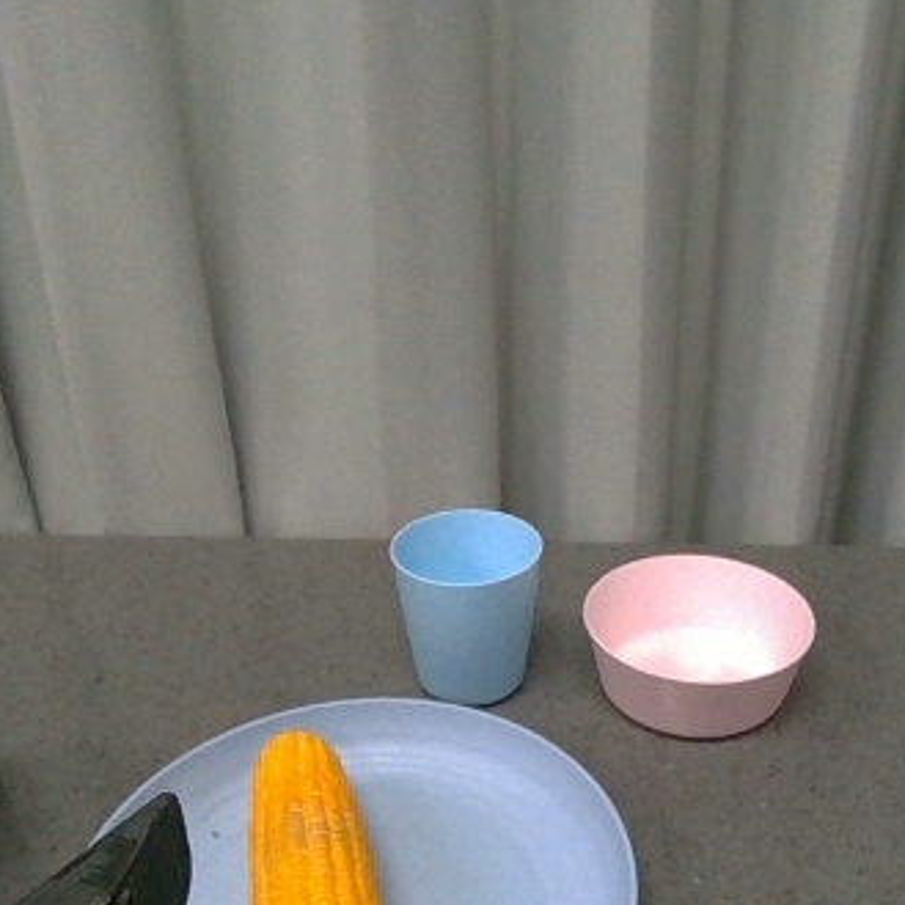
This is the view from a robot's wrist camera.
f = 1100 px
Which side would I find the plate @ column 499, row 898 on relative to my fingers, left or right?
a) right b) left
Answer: b) left
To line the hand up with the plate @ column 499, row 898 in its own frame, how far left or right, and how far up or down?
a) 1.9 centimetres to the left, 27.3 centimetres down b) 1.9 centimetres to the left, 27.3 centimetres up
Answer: a) 1.9 centimetres to the left, 27.3 centimetres down
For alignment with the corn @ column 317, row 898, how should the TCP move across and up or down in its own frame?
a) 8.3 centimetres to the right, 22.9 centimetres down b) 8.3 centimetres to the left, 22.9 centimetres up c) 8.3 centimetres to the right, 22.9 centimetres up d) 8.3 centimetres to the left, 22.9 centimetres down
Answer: d) 8.3 centimetres to the left, 22.9 centimetres down
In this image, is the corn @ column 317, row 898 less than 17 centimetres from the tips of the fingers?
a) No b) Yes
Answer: a) No
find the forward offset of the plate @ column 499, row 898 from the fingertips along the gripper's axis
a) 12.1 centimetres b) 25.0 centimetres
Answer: b) 25.0 centimetres
